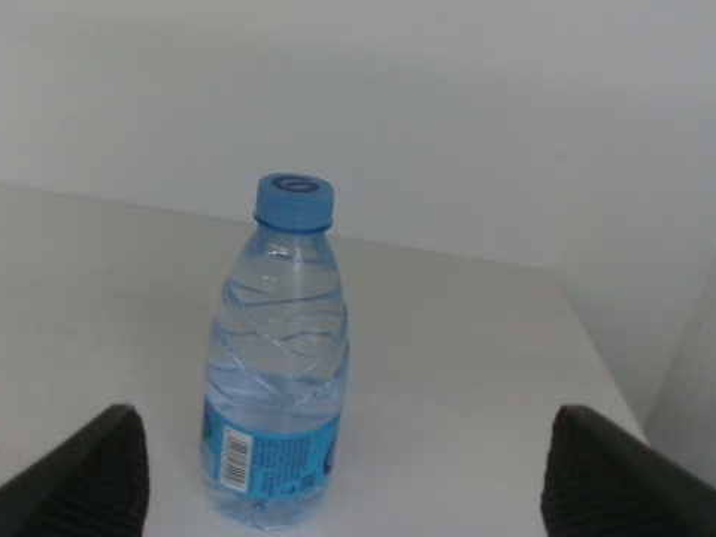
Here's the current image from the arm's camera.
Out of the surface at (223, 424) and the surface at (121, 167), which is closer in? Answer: the surface at (223, 424)
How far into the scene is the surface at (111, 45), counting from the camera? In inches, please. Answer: 23.4 inches
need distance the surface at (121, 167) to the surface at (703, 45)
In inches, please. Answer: 20.8 inches
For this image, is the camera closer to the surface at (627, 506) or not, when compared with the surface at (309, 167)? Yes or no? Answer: yes
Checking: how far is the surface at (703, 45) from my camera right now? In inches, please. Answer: 23.1 inches
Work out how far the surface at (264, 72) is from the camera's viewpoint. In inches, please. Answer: 23.6 inches
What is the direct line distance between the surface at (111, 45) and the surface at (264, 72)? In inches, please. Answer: 5.5 inches
